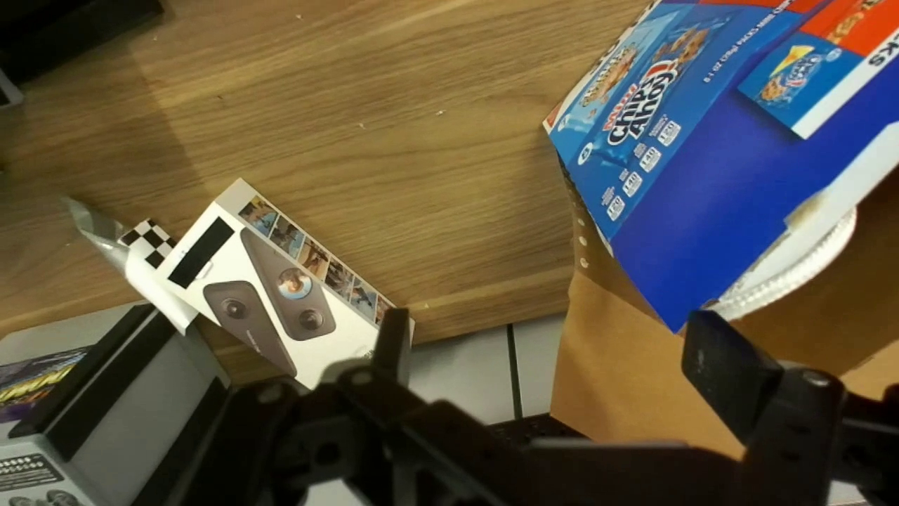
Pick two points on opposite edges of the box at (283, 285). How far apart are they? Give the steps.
Physical size ~ 12.1 cm
Endpoints: (240, 339), (319, 242)
Apparent size = sqrt((319 - 240)**2 + (339 - 242)**2) = 125 px
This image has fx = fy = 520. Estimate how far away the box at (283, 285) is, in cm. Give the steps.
Depth = focal length * physical size / apparent size = 520 * 12.1 / 125 = 50.3 cm
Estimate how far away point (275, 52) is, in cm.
43.4
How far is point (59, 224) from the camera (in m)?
0.518
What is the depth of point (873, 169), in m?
0.143
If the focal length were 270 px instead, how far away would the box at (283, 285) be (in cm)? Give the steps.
Depth = focal length * physical size / apparent size = 270 * 12.1 / 125 = 26.1 cm
